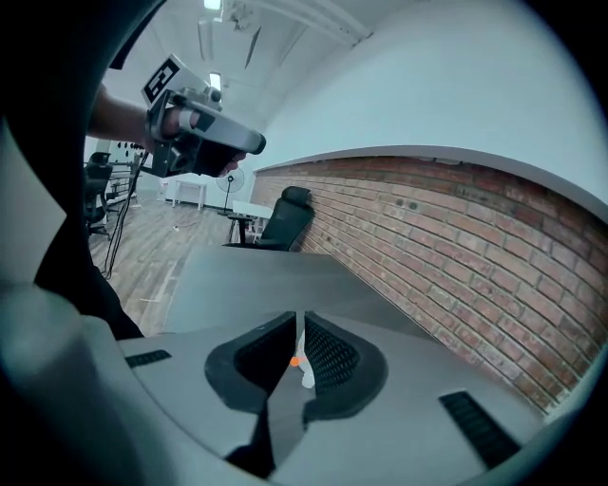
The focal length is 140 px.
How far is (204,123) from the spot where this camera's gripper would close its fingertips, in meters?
0.204

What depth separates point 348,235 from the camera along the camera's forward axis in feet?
2.774

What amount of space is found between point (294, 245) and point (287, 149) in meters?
1.158

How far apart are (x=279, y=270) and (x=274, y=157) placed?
2025 mm

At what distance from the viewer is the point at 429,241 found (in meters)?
0.467

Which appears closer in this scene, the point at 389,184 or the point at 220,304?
the point at 220,304

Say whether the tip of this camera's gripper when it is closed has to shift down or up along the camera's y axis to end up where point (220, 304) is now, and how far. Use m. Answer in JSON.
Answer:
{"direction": "down", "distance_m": 0.109}

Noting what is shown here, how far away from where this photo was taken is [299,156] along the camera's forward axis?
1226 millimetres

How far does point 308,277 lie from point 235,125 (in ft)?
1.854

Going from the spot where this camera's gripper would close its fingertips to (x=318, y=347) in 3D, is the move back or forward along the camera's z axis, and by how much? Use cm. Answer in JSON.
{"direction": "back", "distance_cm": 2.1}

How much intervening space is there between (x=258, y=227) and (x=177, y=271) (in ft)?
3.395

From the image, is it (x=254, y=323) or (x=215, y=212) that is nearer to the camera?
(x=254, y=323)

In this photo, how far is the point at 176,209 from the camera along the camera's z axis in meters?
2.830

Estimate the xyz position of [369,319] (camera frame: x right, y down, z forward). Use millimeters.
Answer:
(229, 264, 442)

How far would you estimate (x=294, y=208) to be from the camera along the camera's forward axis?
4.236ft

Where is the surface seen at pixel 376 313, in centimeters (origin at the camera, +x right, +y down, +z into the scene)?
(27.7, 26.5, 48.0)

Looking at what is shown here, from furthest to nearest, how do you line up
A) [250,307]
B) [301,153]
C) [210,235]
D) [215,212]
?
[215,212], [210,235], [301,153], [250,307]

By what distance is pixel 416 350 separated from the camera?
12.55 inches

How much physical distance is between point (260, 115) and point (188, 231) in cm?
341.8

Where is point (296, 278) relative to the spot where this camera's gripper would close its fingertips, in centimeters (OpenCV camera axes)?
(-2.0, 8.8, 46.7)

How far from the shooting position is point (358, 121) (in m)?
0.650

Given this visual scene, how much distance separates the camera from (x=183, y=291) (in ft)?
1.042

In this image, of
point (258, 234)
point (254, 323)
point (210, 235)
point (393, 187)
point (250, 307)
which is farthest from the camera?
point (210, 235)

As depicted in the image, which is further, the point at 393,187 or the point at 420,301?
the point at 393,187

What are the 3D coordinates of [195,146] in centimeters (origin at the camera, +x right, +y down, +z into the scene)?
(-13.8, -12.5, 13.7)

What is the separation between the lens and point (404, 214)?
0.568 meters

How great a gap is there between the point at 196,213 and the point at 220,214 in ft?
2.046
